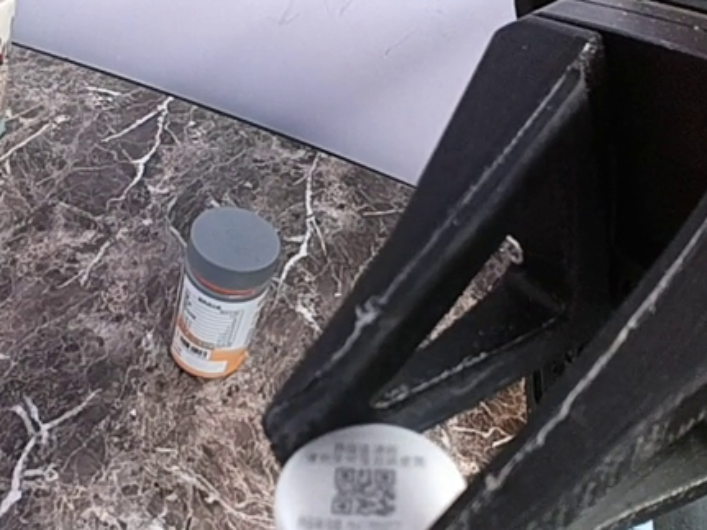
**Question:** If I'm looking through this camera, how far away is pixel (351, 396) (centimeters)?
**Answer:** 7.7 centimetres

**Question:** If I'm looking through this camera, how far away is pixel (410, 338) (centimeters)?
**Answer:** 7.9 centimetres

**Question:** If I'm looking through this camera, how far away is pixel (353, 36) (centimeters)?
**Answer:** 58.5 centimetres

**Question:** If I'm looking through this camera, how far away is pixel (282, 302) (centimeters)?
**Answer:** 43.1 centimetres

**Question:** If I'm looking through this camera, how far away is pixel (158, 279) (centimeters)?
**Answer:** 40.3 centimetres

